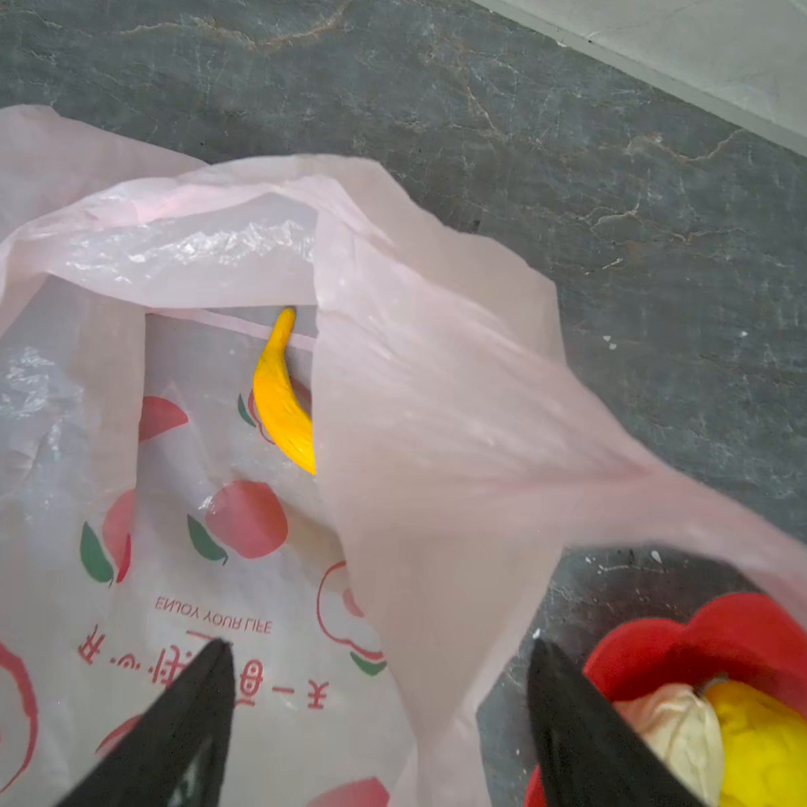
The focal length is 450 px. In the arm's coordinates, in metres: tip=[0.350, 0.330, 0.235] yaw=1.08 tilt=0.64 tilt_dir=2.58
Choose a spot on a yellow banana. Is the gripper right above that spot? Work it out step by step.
Yellow banana: pixel (288, 424)
Where the gripper would land: (361, 538)
Offset right in the picture ≈ -0.049 m
Offset up in the picture ≈ 0.071 m
Picture right, in the arm's axes = (cos(yaw), sin(yaw)) = (cos(1.08), sin(1.08)) = (0.471, 0.882)
Picture up, in the arm's axes = (-sin(yaw), cos(yaw)) = (-0.882, 0.471)
Move = offset right × picture right + offset up × picture up = -0.049 × (0.471, 0.882) + 0.071 × (-0.882, 0.471) = (-0.086, -0.010) m
New position = tip + move = (0.350, 0.330) + (-0.086, -0.010) = (0.264, 0.320) m
Distance to move = √((-0.086)² + (-0.010)²) = 0.087 m
Lined up (within 0.02 m)? 0.087 ≥ 0.02, so no
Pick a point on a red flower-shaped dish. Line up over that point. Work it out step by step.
Red flower-shaped dish: pixel (741, 640)
Where the gripper would land: (361, 538)
Offset right in the picture ≈ 0.247 m
Offset up in the picture ≈ -0.059 m
Picture right, in the arm's axes = (cos(yaw), sin(yaw)) = (cos(1.08), sin(1.08)) = (0.471, 0.882)
Picture up, in the arm's axes = (-sin(yaw), cos(yaw)) = (-0.882, 0.471)
Move = offset right × picture right + offset up × picture up = 0.247 × (0.471, 0.882) + (-0.059) × (-0.882, 0.471) = (0.168, 0.190) m
New position = tip + move = (0.350, 0.330) + (0.168, 0.190) = (0.518, 0.520) m
Distance to move = √(0.168² + 0.190²) = 0.254 m
Lined up to begin with (within 0.02 m)? 0.254 ≥ 0.02, so no
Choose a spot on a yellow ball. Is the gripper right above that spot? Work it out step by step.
Yellow ball: pixel (777, 752)
Where the gripper would land: (361, 538)
Offset right in the picture ≈ 0.236 m
Offset up in the picture ≈ -0.105 m
Picture right, in the arm's axes = (cos(yaw), sin(yaw)) = (cos(1.08), sin(1.08)) = (0.471, 0.882)
Picture up, in the arm's axes = (-sin(yaw), cos(yaw)) = (-0.882, 0.471)
Move = offset right × picture right + offset up × picture up = 0.236 × (0.471, 0.882) + (-0.105) × (-0.882, 0.471) = (0.204, 0.159) m
New position = tip + move = (0.350, 0.330) + (0.204, 0.159) = (0.554, 0.489) m
Distance to move = √(0.204² + 0.159²) = 0.259 m
Lined up (within 0.02 m)? 0.259 ≥ 0.02, so no
